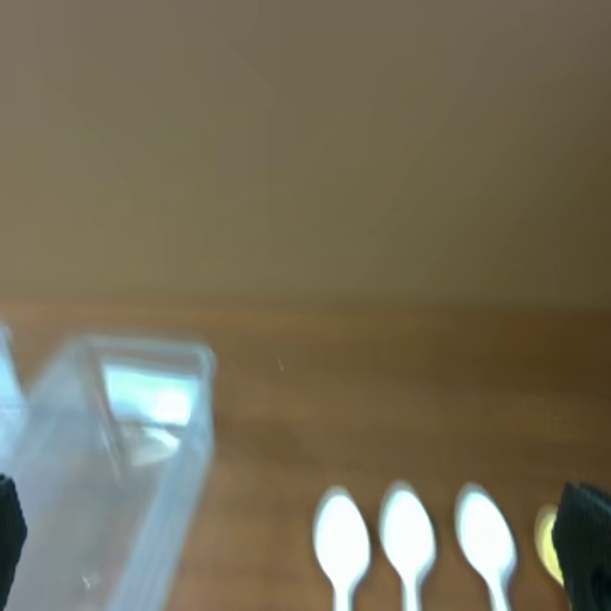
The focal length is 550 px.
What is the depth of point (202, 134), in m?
0.549
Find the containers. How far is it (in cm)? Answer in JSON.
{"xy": [114, 443], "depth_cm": 49.3}
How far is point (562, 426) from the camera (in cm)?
50.1
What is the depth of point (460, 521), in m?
0.423
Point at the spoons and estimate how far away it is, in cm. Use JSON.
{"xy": [411, 535], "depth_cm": 40.8}
